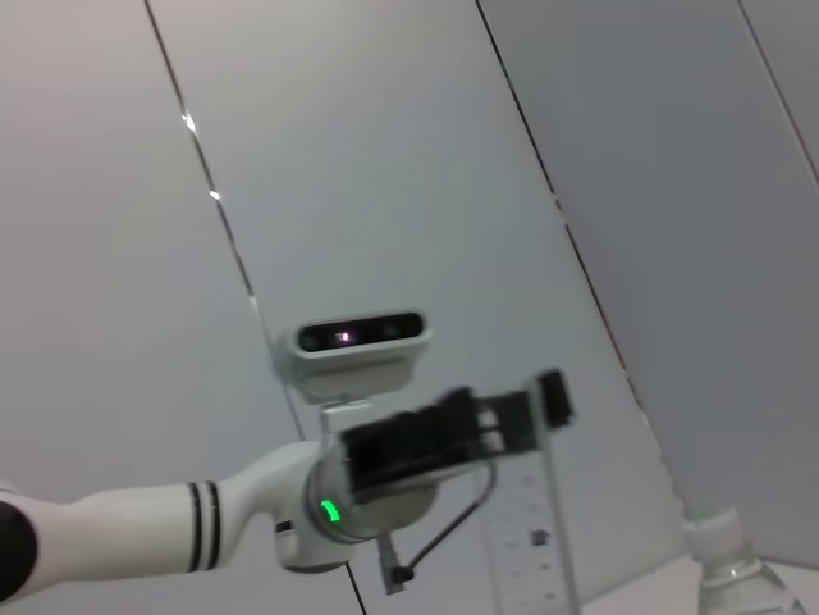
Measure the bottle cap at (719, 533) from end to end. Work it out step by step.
True size ≈ 3.1 cm
Edge pixels: (687, 544), (741, 526)
Size in pixels = √((741 - 687)² + (544 - 526)²) = 57 px
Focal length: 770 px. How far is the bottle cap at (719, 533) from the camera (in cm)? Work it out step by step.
Depth = focal length × true size / size in pixels = 770 × 3.1 / 57 = 41.9 cm
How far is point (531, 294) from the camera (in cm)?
96.7
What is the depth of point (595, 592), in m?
0.92
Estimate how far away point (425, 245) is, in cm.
95.3
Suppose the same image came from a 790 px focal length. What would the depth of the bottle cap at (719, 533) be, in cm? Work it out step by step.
Depth = focal length × true size / size in pixels = 790 × 3.1 / 57 = 43.0 cm
